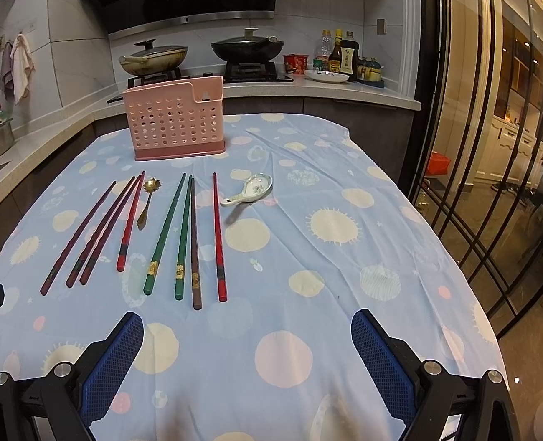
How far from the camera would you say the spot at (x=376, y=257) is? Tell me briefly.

The camera is 0.274 meters from the spot at (x=376, y=257).

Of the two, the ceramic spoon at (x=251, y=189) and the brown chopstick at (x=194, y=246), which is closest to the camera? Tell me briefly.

The brown chopstick is closer.

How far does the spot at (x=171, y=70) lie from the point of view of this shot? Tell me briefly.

About 1.027 meters.

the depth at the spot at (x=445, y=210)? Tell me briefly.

Close to 0.899 meters.

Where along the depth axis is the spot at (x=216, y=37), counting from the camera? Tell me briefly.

Approximately 1.120 meters.

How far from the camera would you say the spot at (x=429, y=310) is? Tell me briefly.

Approximately 0.217 meters.

